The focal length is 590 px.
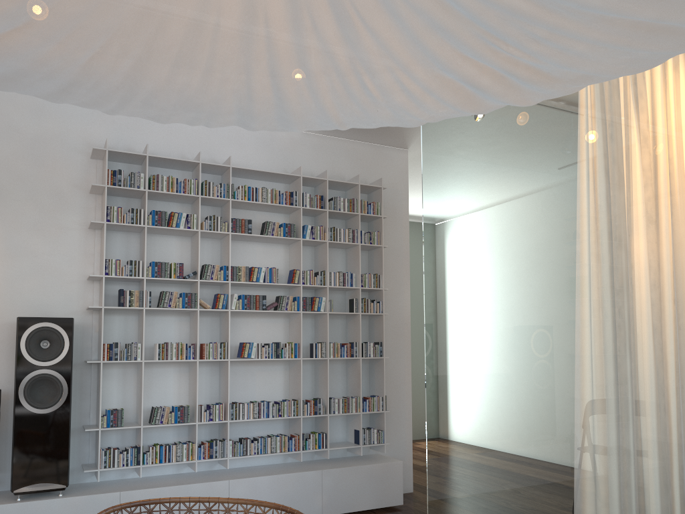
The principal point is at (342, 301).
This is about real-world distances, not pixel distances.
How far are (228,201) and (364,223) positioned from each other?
1.17m

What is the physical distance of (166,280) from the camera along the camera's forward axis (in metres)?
3.76

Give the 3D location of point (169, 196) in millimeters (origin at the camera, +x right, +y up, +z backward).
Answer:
(-1129, 686, -3862)

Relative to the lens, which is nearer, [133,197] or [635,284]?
[635,284]

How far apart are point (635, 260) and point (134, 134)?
3418 mm

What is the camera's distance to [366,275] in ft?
14.5

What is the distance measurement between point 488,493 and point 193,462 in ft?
7.97

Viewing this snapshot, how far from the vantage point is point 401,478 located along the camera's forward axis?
426 cm

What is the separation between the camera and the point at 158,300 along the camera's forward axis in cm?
393

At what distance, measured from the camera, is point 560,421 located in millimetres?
1615

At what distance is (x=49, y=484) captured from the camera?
3272mm

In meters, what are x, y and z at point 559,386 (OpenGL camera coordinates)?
(0.59, -0.23, -1.62)

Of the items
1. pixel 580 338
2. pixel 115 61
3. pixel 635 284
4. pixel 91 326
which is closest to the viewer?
pixel 115 61

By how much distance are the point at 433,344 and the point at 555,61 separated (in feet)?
5.18

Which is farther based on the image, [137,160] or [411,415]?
[411,415]

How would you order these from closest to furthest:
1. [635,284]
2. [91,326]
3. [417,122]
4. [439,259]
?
[417,122], [635,284], [439,259], [91,326]

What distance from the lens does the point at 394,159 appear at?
4.86 m

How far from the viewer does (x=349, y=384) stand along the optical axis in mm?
4468

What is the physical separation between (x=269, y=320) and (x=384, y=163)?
1.62 m

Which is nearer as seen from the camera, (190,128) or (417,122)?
(417,122)

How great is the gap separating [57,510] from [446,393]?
7.93 feet

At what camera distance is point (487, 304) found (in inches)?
74.6

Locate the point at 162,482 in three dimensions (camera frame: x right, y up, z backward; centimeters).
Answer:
(-110, -111, -364)
